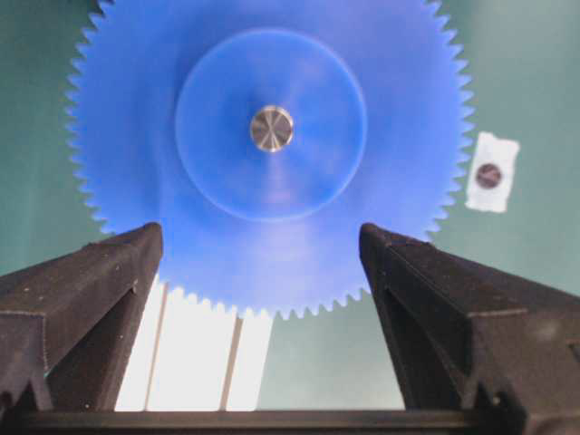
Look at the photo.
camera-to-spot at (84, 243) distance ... 0.250 m.
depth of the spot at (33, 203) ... 0.247 m.
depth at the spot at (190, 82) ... 0.183 m.
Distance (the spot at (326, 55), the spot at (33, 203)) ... 0.145 m.
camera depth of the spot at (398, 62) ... 0.188 m.
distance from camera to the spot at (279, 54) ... 0.180 m.
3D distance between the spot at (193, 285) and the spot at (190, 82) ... 0.068 m.
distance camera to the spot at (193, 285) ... 0.199 m.
